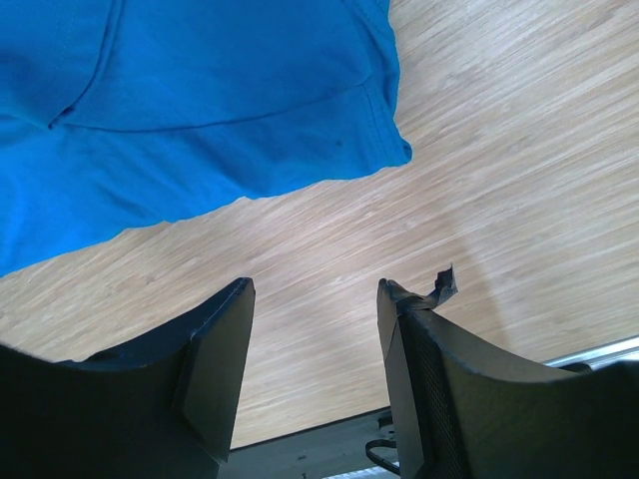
[request] How far away from the viewer does point (401, 277) sit?
A: 18.8 cm B: 27.1 cm
[reply] B
[request] which one is more distant point (463, 160) or point (488, 318)
A: point (463, 160) B: point (488, 318)
[reply] B
[request] distance camera point (315, 62)
A: 16.0 cm B: 30.9 cm
[reply] A
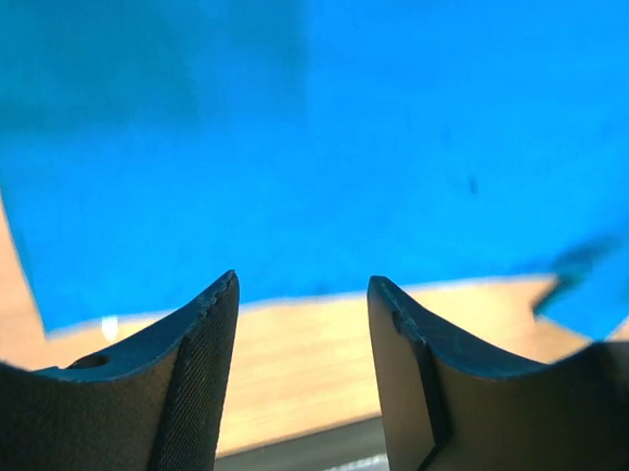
[request] How far away from the viewer does point (587, 48) sit?
A: 12.2 cm B: 21.9 cm C: 6.8 cm
[reply] B
[request] which one is more distant point (295, 273) or point (187, 55)
A: point (295, 273) B: point (187, 55)
[reply] A
[request] distance camera point (281, 238)
A: 25.0 cm B: 13.6 cm
[reply] A
